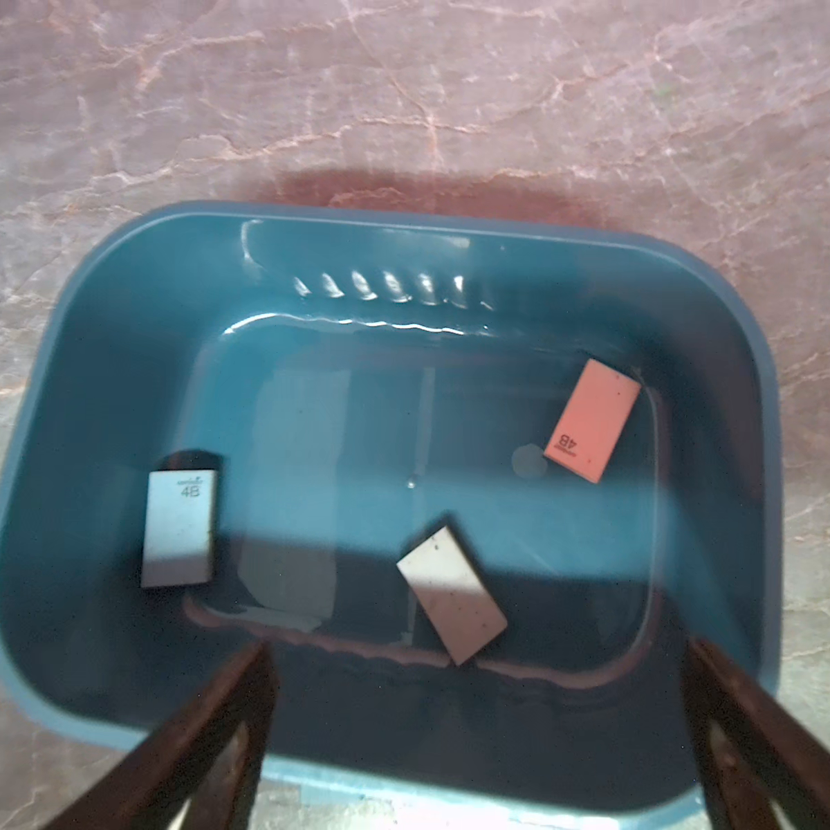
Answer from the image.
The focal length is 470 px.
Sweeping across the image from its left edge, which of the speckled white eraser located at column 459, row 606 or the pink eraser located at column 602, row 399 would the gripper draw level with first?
the speckled white eraser
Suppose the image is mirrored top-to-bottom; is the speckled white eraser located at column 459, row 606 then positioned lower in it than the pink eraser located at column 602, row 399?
no
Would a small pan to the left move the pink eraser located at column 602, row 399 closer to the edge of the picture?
yes
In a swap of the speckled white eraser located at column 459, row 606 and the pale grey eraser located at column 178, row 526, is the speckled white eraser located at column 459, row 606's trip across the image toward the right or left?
left
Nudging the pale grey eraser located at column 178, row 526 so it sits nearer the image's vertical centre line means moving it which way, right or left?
right
